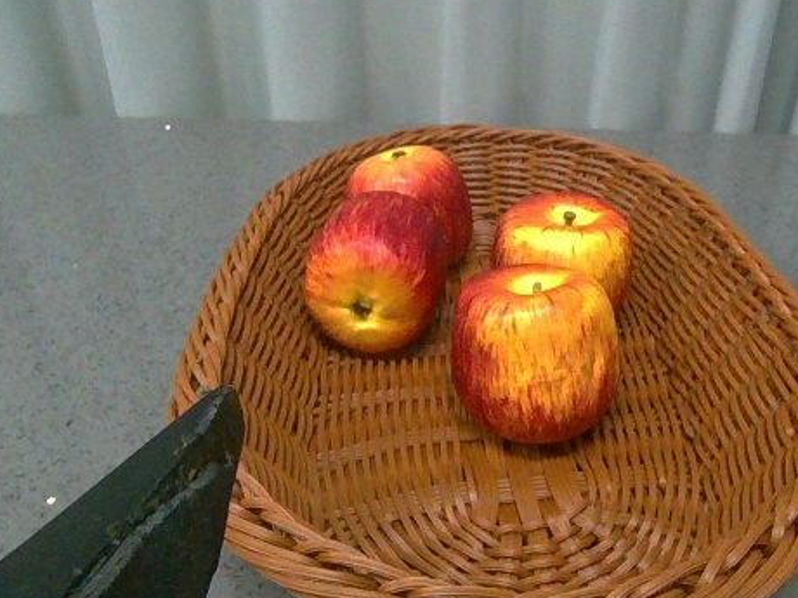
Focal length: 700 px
The range from the camera to the glossy red-and-yellow apple at [422, 172] is 36.5 cm.
My fingers reach the apple basket at [431, 534] once I move 1.9 cm left, 14.1 cm down and 8.5 cm forward.
In the left-right direction, the glossy red-and-yellow apple at [422, 172] is displaced from the claw by 2.8 cm left.
